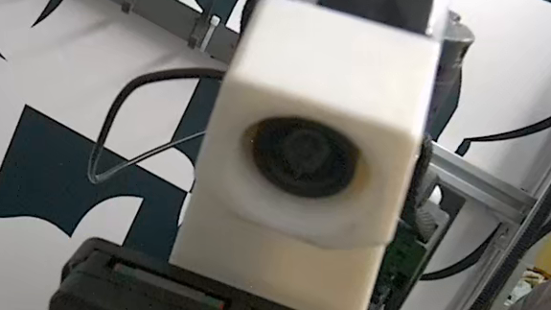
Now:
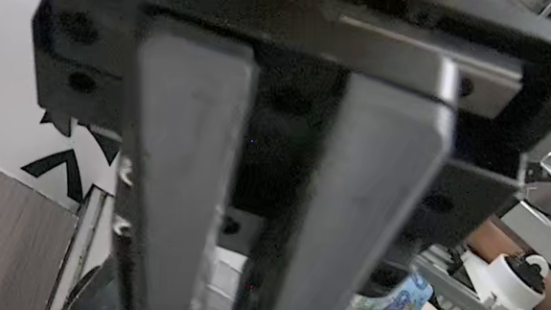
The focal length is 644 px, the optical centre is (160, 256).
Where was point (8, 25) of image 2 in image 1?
[34, 276]
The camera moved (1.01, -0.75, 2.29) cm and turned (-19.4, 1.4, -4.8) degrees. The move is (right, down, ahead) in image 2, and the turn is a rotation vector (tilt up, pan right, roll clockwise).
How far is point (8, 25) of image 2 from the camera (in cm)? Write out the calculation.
Match in image 1: (34, 276)
Lens distortion: small, but non-square pixels can throw off triangulation
Depth ≈ 71.4 cm
